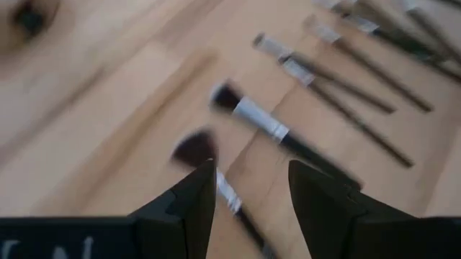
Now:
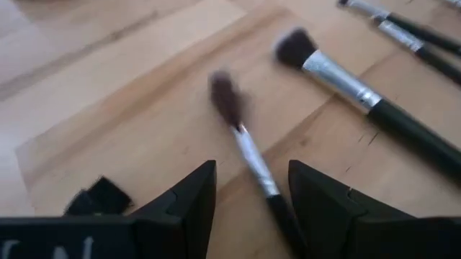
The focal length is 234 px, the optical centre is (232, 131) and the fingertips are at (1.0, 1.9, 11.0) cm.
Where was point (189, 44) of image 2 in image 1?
[140, 100]
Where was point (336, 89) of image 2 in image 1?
[258, 126]
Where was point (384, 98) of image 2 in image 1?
[290, 129]
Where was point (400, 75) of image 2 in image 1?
[299, 105]
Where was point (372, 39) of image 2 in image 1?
[279, 75]
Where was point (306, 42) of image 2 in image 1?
[232, 94]
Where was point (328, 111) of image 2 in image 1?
[254, 143]
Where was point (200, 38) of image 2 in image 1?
[148, 94]
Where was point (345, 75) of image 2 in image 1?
[262, 116]
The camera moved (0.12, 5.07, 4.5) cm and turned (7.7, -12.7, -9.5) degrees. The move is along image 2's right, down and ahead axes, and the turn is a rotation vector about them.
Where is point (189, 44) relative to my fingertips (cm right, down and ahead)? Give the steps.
Same point in image 1: (140, 100)
Lens distortion: small
Without the rotation = (140, 100) rotated by (-7.7, 12.7, 9.5) degrees = (200, 123)
Disparity in y = 123 − 44 = 79 px
Pixels from centre = 123 − 131 = -8 px
Depth = (focal length × move down − pixels from centre × move ahead) ÷ disparity = (234 × 5.07 − (-8) × 4.5) ÷ 79 = (1186.38 − (-36)) ÷ 79 = 1222.38 ÷ 79 = 15.5 cm
Right of the camera = (x − centre x) × depth ÷ focal length = (189 − 232) × 15.5 ÷ 234 = -2.8 cm
Down from the camera = (y − centre y) × depth ÷ focal length = (44 − 131) × 15.5 ÷ 234 = -5.8 cm
Offset = (right, down, depth) − fingertips = (-2.8, -5.8, 15.5) − (1.0, 1.9, 11.0) = (-3.8, -7.7, 4.5) cm
Between the fingers? no
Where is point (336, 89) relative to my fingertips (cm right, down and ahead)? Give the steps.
Same point in image 1: (258, 126)
Lens distortion: small
Without the rotation = (258, 126) rotated by (-7.7, 12.7, 9.5) degrees = (311, 167)
Disparity in y = 167 − 89 = 78 px
Pixels from centre = 167 − 131 = 36 px
Depth = (focal length × move down − pixels from centre × move ahead) ÷ disparity = (234 × 5.07 − 36 × 4.5) ÷ 78 = (1186.38 − 162) ÷ 78 = 1024.38 ÷ 78 = 13.1 cm
Right of the camera = (x − centre x) × depth ÷ focal length = (336 − 232) × 13.1 ÷ 234 = 5.8 cm
Down from the camera = (y − centre y) × depth ÷ focal length = (89 − 131) × 13.1 ÷ 234 = -2.4 cm
Offset = (right, down, depth) − fingertips = (5.8, -2.4, 13.1) − (1.0, 1.9, 11.0) = (4.8, -4.3, 2.1) cm
Between the fingers? no
